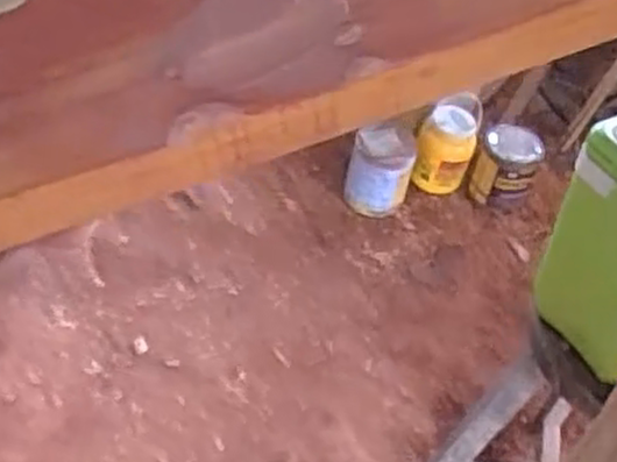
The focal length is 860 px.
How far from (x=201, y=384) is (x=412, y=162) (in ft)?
2.661

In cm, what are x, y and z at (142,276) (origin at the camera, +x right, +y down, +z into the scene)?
(-38.5, 10.2, 203.5)

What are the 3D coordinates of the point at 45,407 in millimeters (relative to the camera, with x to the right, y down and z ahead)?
(-528, 353, 1791)

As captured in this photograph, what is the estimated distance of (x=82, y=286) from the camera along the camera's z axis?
2.006 metres

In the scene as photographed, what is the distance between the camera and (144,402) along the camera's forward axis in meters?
1.823

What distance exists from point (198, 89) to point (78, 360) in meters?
1.712

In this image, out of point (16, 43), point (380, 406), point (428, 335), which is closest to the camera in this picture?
point (16, 43)

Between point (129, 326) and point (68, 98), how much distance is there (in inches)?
67.70

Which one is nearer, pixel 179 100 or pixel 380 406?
pixel 179 100

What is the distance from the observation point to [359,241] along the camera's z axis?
7.540ft

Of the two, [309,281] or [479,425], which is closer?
[479,425]

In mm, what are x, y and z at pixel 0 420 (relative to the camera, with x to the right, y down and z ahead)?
(-606, 370, 1758)

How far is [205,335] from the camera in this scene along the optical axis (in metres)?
1.941

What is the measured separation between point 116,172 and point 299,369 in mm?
1703

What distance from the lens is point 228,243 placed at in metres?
2.074

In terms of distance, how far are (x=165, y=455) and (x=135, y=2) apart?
1554 millimetres

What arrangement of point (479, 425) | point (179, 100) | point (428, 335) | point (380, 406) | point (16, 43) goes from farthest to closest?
point (428, 335) → point (380, 406) → point (479, 425) → point (16, 43) → point (179, 100)

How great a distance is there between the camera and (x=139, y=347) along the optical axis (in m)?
1.909

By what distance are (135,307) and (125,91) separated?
1.757 m

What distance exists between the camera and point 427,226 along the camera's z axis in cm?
233.8

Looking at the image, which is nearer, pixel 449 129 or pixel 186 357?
pixel 186 357

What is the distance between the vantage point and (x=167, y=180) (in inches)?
10.37

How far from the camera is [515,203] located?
2.376 meters
